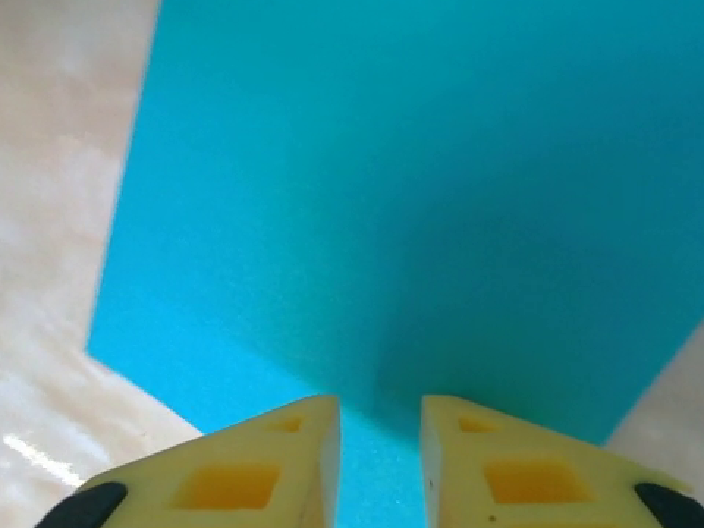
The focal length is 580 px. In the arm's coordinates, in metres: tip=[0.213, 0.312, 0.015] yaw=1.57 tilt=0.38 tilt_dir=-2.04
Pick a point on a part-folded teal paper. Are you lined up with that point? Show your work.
Part-folded teal paper: at (484, 106)
Spot straight below the gripper: (397, 394)
Offset right in the picture ≈ 0.013 m
Offset up in the picture ≈ 0.051 m
Picture right, in the arm's axes = (cos(yaw), sin(yaw)) = (cos(1.57), sin(1.57)) = (0.001, 1.000)
Picture up, in the arm's axes = (-sin(yaw), cos(yaw)) = (-1.000, 0.001)
Move = offset right × picture right + offset up × picture up = 0.013 × (0.001, 1.000) + 0.051 × (-1.000, 0.001) = (-0.051, 0.013) m
New position = tip + move = (0.213, 0.312) + (-0.051, 0.013) = (0.162, 0.325) m
Distance to move = √((-0.051)² + 0.013²) = 0.053 m
Lined up (within 0.02 m)? 0.053 ≥ 0.02, so no
